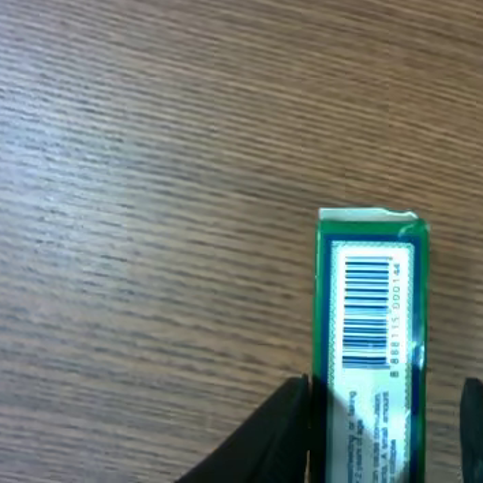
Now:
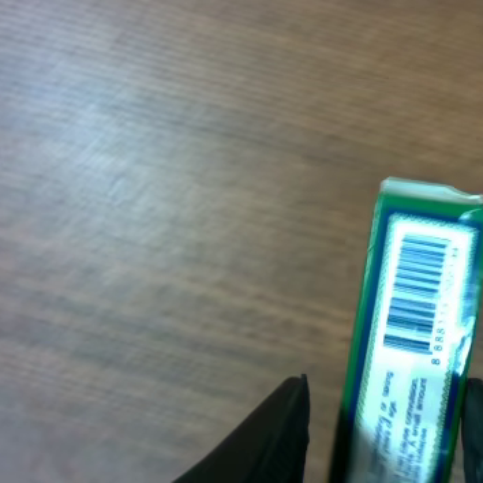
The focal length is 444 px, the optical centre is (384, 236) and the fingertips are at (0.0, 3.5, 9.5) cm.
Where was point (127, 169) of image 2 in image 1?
[56, 205]
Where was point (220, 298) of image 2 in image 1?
[155, 330]
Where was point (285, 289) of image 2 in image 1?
[222, 319]
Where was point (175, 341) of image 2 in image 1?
[109, 377]
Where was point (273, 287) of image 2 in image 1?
[210, 316]
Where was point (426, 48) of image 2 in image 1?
[353, 80]
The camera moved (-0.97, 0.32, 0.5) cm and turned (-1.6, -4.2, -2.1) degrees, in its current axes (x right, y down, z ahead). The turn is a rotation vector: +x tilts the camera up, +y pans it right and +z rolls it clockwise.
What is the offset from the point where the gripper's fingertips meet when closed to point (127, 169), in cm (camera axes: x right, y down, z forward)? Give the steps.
Match in image 1: (56, 205)
Lens distortion: small
Corrected for the turn = (56, 205) rotated by (1.6, 4.2, 2.1) degrees = (105, 183)
Disparity in x = 105 − 127 = -22 px
Pixels from centre = 105 − 384 = -279 px
Depth = (focal length × move right − pixels from centre × move ahead) / disparity = (444 × (-0.97) − (-279) × 0.5) / (-22) = (-430.68 − (-139.5)) / (-22) = -291.18 / (-22) = 13.2 cm
Right of the camera = (x − centre x) × depth / focal length = (127 − 384) × 13.2 / 444 = -7.6 cm
Down from the camera = (y − centre y) × depth / focal length = (169 − 236) × 13.2 / 444 = -2.0 cm
From the fingertips = (right, down, depth) − fingertips = (-7.6, -2.0, 13.2) − (0.0, 3.5, 9.5) = (-7.6, -5.5, 3.7) cm
Is that point where the fingertips would close? no
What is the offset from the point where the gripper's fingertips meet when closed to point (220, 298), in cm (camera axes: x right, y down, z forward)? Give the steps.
Match in image 1: (155, 330)
Lens distortion: small
Corrected for the turn = (155, 330) rotated by (1.6, 4.2, 2.1) degrees = (193, 307)
Disparity in x = 193 − 220 = -27 px
Pixels from centre = 193 − 384 = -191 px
Depth = (focal length × move right − pixels from centre × move ahead) / disparity = (444 × (-0.97) − (-191) × 0.5) / (-27) = (-430.68 − (-95.5)) / (-27) = -335.18 / (-27) = 12.4 cm
Right of the camera = (x − centre x) × depth / focal length = (220 − 384) × 12.4 / 444 = -4.6 cm
Down from the camera = (y − centre y) × depth / focal length = (298 − 236) × 12.4 / 444 = 1.7 cm
From the fingertips = (right, down, depth) − fingertips = (-4.6, 1.7, 12.4) − (0.0, 3.5, 9.5) = (-4.6, -1.8, 2.9) cm
Is that point where the fingertips would close? no
